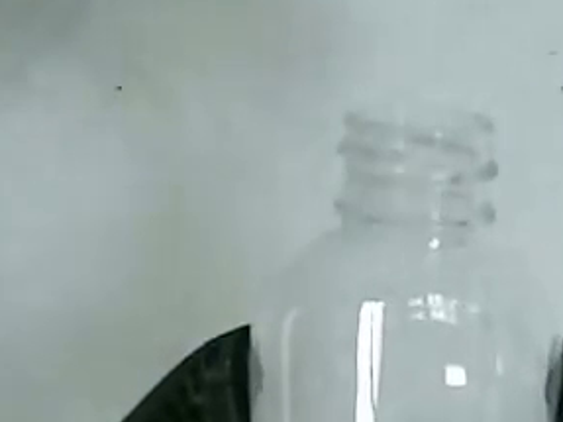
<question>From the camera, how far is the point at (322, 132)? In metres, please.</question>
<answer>approx. 0.183 metres</answer>
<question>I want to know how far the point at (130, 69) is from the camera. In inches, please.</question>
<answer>approx. 7.2 inches</answer>
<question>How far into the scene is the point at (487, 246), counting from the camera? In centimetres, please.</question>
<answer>approx. 18.7 centimetres</answer>
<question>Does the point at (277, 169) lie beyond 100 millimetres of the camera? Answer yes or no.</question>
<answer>yes</answer>
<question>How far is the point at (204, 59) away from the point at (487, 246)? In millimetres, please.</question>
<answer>approx. 70 millimetres</answer>
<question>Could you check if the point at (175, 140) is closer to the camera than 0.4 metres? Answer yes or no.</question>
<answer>yes</answer>
